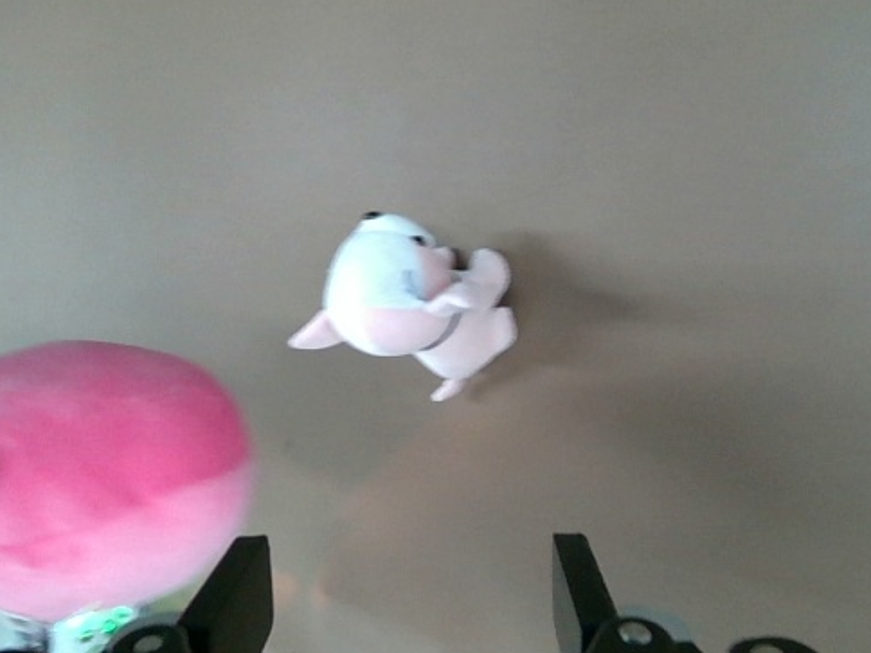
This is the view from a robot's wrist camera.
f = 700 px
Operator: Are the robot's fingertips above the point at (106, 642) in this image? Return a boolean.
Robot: True
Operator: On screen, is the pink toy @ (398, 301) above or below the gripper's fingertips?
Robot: Above
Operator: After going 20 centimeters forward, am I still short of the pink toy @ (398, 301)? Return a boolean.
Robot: True
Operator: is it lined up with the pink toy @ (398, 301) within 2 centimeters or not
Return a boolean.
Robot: False
